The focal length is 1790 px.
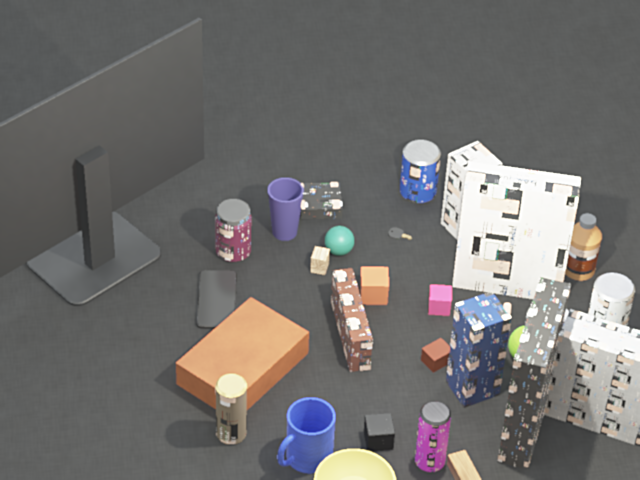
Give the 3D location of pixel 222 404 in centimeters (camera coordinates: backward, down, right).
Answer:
(-306.1, 28.1, -16.7)

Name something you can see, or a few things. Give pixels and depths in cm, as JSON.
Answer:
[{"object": "box", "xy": [514, 229], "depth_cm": 329.4}, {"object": "block", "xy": [379, 432], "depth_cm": 310.5}]

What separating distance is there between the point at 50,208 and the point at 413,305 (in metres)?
0.703

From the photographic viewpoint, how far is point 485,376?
317.5 cm

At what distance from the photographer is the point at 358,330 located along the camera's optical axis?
126.95 inches

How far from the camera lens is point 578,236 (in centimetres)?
338.6

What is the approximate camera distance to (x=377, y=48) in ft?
12.926

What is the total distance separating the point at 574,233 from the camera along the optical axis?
11.133 feet

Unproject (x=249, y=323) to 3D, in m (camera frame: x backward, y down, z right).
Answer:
(-3.261, 0.152, -0.128)

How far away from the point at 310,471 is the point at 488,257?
0.560 meters

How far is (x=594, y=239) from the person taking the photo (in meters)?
3.386

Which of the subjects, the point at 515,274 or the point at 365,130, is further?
the point at 365,130

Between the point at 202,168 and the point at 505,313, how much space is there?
0.829 m

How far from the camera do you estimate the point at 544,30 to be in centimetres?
400.5

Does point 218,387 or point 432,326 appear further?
point 432,326

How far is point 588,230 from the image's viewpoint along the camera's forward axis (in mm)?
3379

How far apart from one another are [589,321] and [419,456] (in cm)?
37.4
